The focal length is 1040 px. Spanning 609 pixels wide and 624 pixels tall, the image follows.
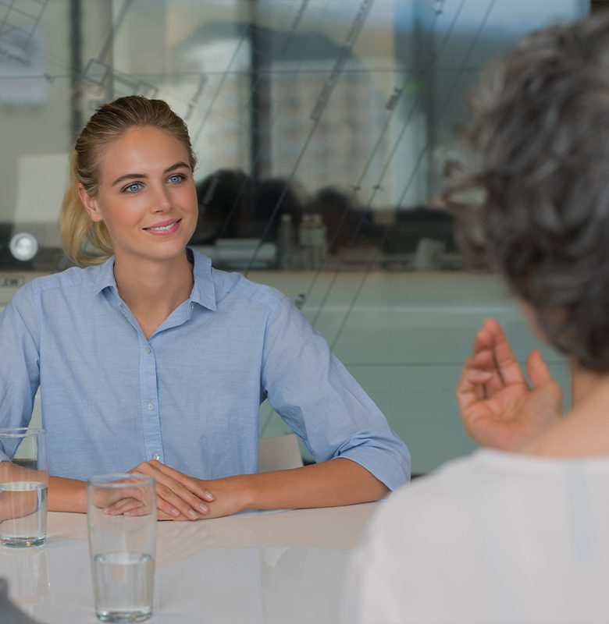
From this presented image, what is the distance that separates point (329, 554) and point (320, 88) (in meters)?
2.64

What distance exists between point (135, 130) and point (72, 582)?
3.73ft

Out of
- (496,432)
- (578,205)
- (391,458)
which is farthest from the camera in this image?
(391,458)

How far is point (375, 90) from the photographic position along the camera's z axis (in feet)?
12.6

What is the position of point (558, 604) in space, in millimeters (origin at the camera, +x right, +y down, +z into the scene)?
(188, 216, 769)

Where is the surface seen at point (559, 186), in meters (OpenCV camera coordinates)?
(0.17, -0.09, 0.71)

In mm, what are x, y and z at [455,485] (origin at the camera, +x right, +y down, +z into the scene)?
(106, 122, 731)

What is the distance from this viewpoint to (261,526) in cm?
165

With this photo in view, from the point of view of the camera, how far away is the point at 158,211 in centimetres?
215

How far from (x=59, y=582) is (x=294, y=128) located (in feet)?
8.94

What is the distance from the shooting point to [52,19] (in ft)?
12.6

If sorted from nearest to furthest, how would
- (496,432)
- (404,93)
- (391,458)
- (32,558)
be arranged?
(496,432) < (32,558) < (391,458) < (404,93)

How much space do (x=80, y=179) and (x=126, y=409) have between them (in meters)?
0.55

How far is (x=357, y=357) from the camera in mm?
3893

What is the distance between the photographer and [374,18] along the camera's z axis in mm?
3814

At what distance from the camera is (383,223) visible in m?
3.86

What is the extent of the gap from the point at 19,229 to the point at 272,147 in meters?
0.98

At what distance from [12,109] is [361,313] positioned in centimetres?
150

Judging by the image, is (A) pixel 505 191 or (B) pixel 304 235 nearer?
(A) pixel 505 191

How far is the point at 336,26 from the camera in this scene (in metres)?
3.82

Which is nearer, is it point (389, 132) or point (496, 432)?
point (496, 432)

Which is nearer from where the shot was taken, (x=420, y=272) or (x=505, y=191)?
(x=505, y=191)

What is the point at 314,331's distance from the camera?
2.19 meters
